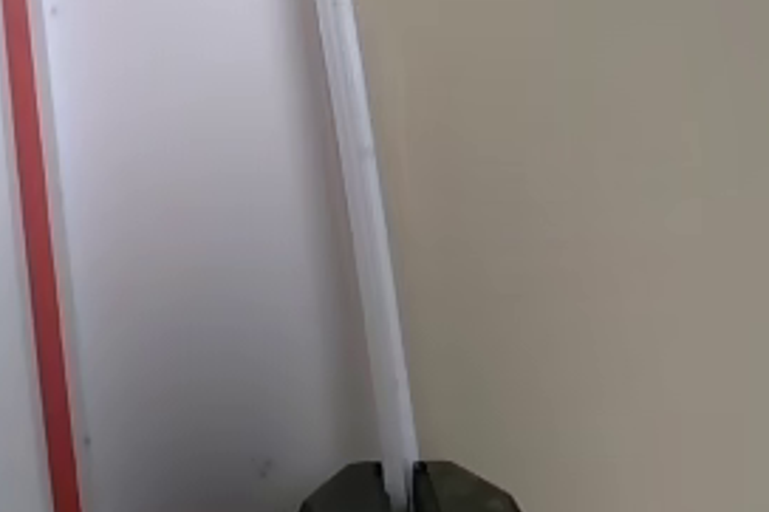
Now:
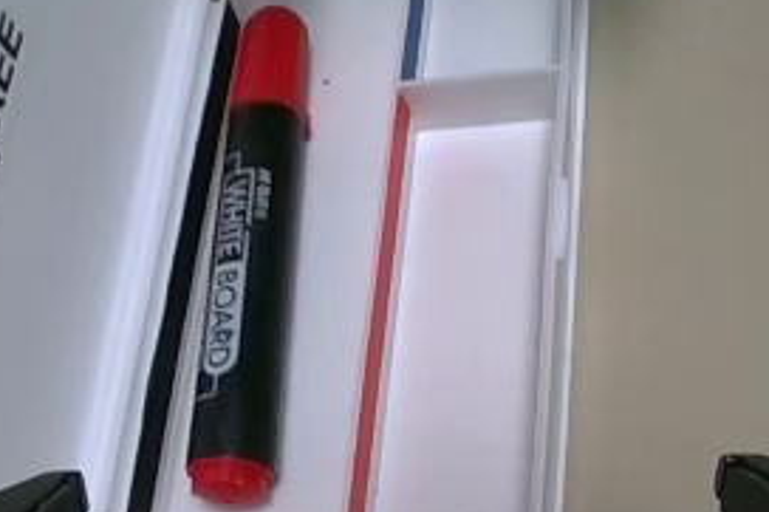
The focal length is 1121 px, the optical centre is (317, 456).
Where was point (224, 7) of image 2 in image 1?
out of view
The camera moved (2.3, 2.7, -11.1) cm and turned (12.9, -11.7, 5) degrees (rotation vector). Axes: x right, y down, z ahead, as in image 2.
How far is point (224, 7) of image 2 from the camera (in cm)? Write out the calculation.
In image 1: out of view, so can't triangulate
Depth ≈ 27.0 cm
